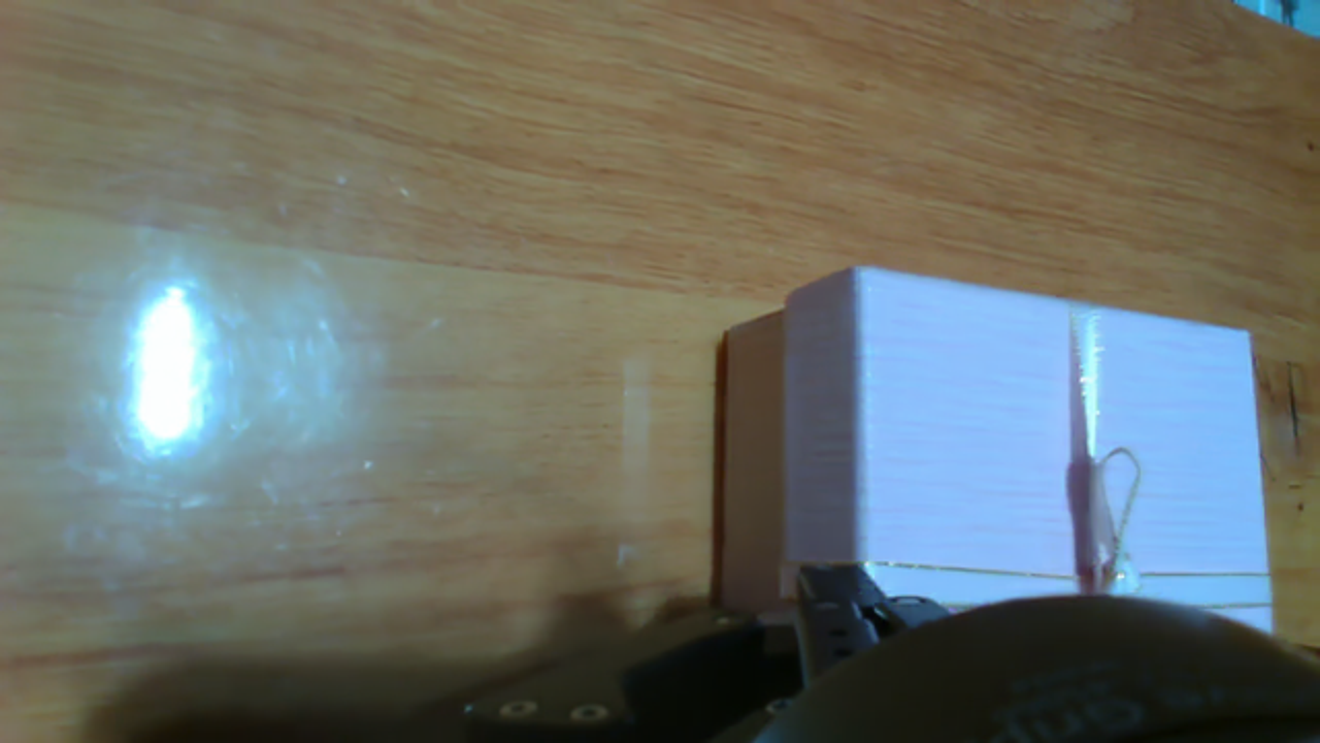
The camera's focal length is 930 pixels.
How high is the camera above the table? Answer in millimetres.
256
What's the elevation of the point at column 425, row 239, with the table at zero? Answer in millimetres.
0
